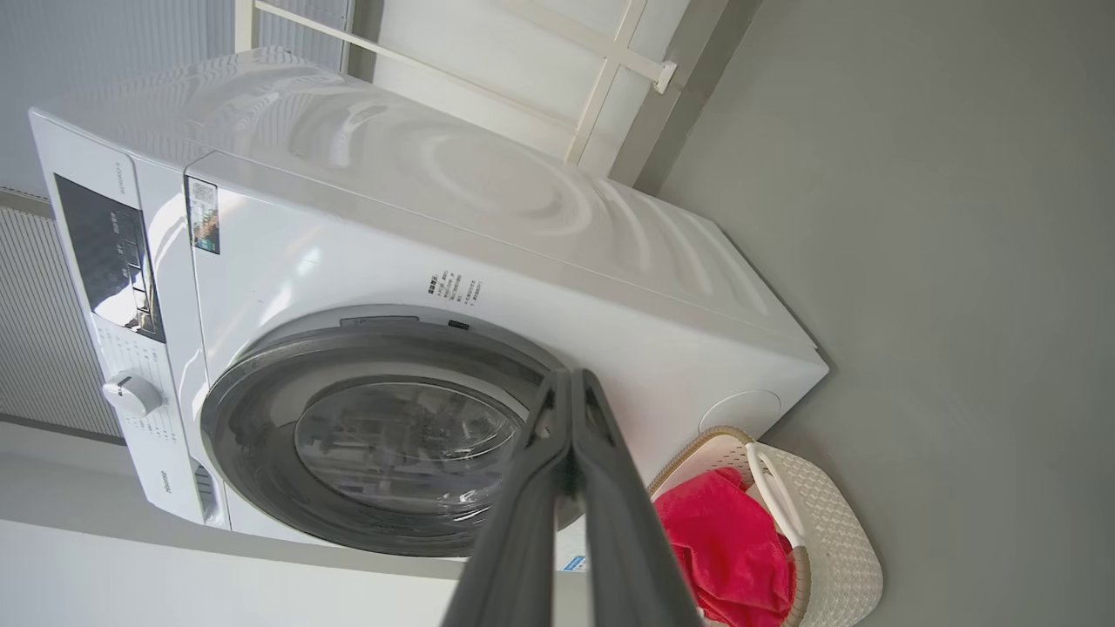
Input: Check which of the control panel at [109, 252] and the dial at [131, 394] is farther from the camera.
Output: The dial
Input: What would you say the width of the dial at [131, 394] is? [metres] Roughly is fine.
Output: 0.06 metres
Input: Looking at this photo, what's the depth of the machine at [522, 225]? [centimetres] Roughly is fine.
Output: 50 centimetres
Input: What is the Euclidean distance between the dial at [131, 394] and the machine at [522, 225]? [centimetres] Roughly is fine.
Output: 49 centimetres
